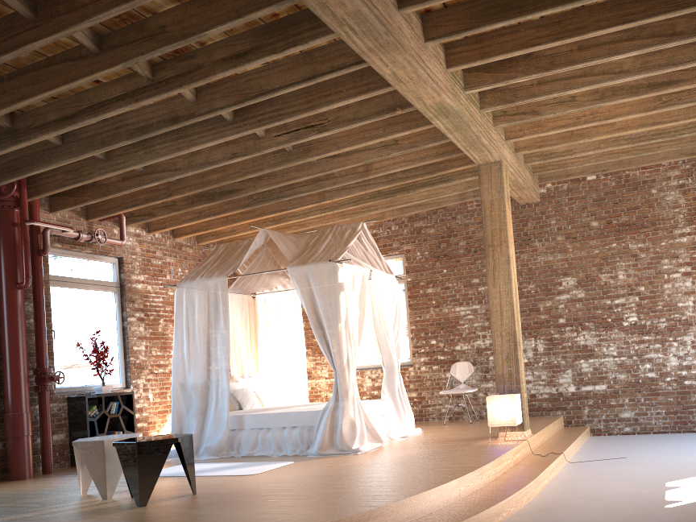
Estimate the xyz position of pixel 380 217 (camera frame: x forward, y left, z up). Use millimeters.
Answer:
(11484, -519, 678)

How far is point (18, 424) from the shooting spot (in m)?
7.56

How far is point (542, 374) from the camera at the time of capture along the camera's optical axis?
1020 centimetres

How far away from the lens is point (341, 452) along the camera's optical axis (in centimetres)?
742

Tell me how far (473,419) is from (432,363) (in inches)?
41.8

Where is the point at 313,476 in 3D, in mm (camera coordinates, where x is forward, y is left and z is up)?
(6041, 292, -1874)

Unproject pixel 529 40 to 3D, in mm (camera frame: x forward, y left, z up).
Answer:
(5979, -1472, 1781)

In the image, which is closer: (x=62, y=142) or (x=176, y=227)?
(x=62, y=142)

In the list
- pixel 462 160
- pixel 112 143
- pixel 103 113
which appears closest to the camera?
pixel 103 113

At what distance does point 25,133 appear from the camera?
6.63m

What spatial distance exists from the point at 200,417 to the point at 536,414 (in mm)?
4892

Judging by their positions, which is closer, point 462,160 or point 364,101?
point 364,101

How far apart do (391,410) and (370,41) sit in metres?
5.04

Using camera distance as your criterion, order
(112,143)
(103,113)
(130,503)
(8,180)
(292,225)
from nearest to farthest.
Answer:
1. (130,503)
2. (103,113)
3. (112,143)
4. (8,180)
5. (292,225)

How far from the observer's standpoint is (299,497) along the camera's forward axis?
5.06m

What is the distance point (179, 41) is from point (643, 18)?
349 cm

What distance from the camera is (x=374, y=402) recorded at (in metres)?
8.65

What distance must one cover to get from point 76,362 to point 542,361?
6397 millimetres

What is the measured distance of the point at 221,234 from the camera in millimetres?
11305

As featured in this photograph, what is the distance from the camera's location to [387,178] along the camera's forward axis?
9.58 meters

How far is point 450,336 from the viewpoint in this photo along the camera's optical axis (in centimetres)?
1084

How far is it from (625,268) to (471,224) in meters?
2.33

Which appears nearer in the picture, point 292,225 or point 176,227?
point 176,227
